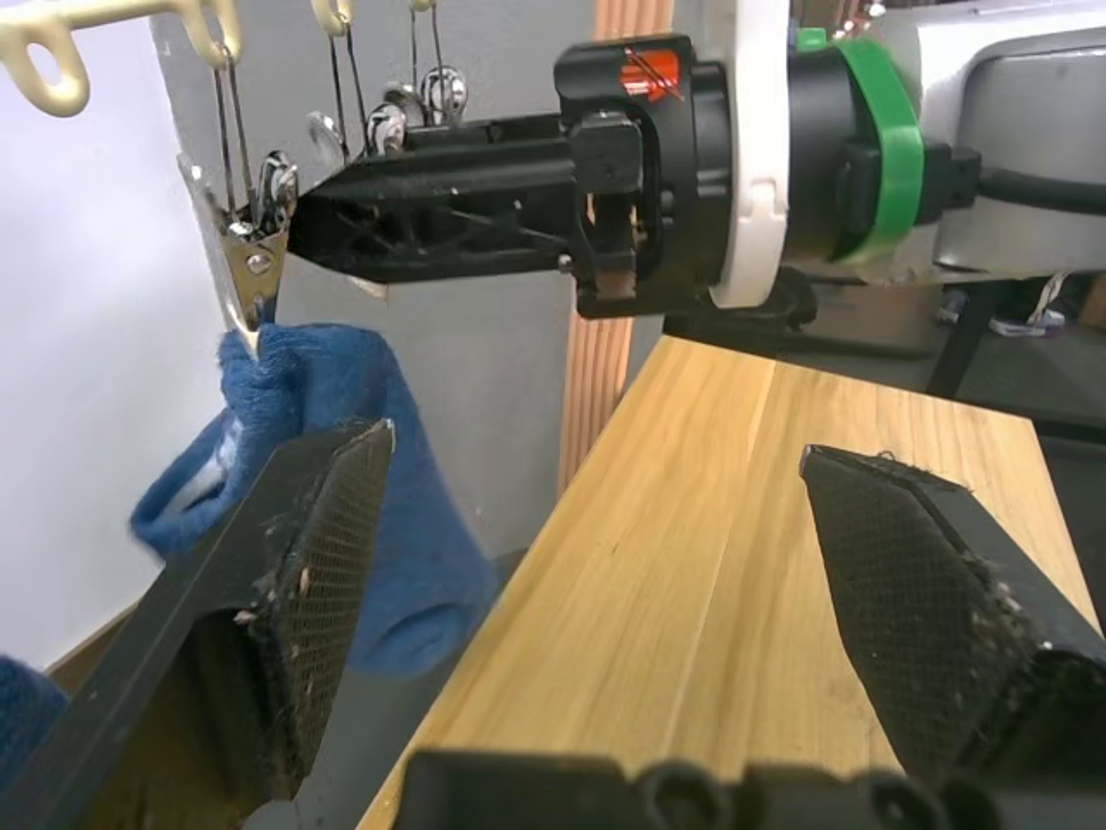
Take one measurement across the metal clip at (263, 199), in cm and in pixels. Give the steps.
Actual span ≈ 2.0 cm
Opposite edges: (209, 217), (298, 189)
Span in the image = sqrt((298 - 209)^2 + (217 - 189)^2) = 93 px
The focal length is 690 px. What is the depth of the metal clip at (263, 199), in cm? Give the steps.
Distance from the camera = focal length * actual span / span in the image = 690 * 2.0 / 93 = 14.8 cm
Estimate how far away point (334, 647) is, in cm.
7.8
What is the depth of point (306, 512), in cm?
7.1
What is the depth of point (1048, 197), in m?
0.14
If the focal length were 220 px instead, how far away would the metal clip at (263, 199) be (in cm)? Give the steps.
Distance from the camera = focal length * actual span / span in the image = 220 * 2.0 / 93 = 4.7 cm
